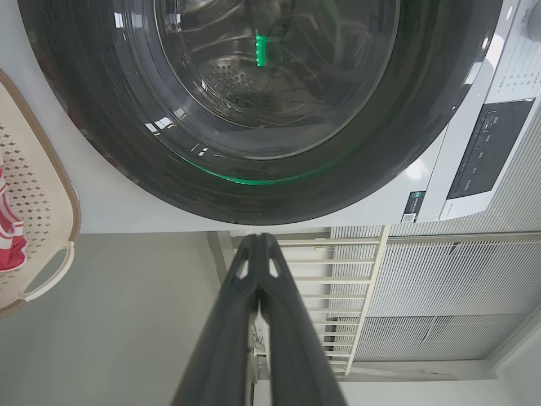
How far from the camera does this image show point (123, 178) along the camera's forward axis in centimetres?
43.0

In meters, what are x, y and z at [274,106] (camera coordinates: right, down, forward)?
(0.006, -0.147, 0.425)

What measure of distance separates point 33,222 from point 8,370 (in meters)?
0.28

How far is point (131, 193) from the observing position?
44.4 cm

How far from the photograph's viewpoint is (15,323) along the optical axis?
1.500 feet

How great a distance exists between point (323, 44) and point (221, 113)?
0.17 meters

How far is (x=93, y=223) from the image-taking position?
1.580ft

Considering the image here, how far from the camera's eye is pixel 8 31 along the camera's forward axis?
1.096 ft

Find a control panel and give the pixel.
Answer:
(488, 146)

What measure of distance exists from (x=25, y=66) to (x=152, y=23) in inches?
7.56

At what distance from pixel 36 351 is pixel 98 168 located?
1.357 feet

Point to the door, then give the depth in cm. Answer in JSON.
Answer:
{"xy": [258, 113], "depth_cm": 42.9}

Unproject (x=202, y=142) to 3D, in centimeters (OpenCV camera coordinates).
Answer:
(-10.2, -9.2, 41.4)

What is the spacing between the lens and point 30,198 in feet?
1.38

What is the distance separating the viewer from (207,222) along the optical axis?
0.47 m

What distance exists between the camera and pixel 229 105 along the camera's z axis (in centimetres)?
42.2
